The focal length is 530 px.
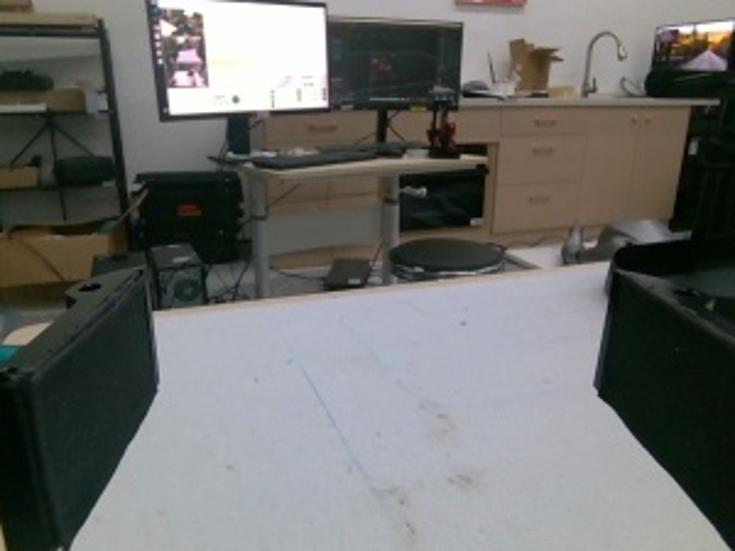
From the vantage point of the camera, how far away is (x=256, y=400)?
322mm

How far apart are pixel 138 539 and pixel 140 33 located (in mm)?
3027

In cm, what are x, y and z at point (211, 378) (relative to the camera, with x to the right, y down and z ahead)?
(-10.4, 6.9, 34.8)

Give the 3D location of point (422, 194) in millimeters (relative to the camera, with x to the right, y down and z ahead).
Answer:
(295, -445, 2959)

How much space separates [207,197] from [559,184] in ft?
6.374

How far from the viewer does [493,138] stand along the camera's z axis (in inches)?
114.33

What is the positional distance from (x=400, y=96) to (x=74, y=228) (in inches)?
64.61

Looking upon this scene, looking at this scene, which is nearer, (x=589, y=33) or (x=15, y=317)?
(x=15, y=317)

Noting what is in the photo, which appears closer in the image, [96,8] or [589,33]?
[96,8]

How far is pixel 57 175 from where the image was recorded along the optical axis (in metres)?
2.591

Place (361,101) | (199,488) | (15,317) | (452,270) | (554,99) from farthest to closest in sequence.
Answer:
(554,99)
(15,317)
(361,101)
(452,270)
(199,488)

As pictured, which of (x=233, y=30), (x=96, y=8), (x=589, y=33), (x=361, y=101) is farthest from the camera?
(x=589, y=33)

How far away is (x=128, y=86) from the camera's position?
107.37 inches

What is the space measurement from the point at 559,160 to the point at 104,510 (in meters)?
3.137

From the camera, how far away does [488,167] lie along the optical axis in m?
2.974

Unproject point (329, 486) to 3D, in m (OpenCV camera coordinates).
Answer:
(-0.018, 0.099, 0.251)

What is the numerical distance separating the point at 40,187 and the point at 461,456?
290.9cm

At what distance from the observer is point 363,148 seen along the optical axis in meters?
1.937

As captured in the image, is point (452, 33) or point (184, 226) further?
point (184, 226)

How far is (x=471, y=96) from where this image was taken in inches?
118.67

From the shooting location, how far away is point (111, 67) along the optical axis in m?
2.561

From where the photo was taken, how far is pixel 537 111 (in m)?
2.927

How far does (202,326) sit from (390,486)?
0.781ft
